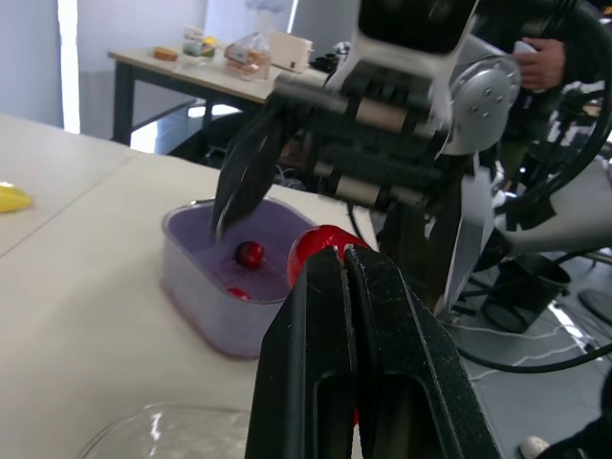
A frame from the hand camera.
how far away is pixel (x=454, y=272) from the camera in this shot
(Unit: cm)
Maybe 12.9 centimeters.
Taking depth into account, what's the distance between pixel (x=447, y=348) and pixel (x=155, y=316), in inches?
About 12.1 inches, straight-line.
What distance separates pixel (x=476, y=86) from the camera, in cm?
It's about 20.1 centimeters away.
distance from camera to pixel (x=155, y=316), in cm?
Estimated at 32.3 centimeters.
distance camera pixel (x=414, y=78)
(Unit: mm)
It's roughly 145 millimeters from the lens.
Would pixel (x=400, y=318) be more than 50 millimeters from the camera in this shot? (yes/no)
yes
